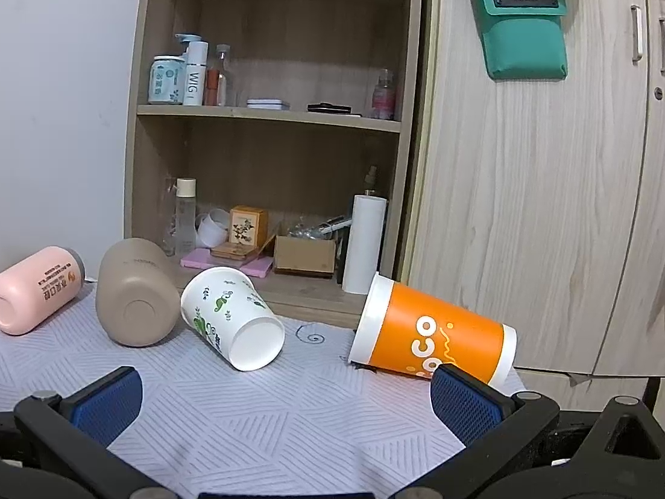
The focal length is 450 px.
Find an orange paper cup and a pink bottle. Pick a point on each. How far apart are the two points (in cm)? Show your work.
Orange paper cup: at (409, 333), depth ≈ 34.3 cm
Pink bottle: at (23, 295), depth ≈ 34.5 cm
Difference across the image ≈ 32.8 cm
Depth difference = 34.5 − 34.3 = 0.2 cm
Total distance = √(difference across the image² + depth difference²) = √(32.8² + 0.2²) = 32.8 cm
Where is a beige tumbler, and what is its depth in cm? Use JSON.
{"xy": [137, 297], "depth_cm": 35.5}
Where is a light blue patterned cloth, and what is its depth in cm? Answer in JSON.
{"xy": [312, 423], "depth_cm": 30.2}
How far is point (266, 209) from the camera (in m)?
1.014
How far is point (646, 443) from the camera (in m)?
0.062
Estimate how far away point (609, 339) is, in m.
0.630
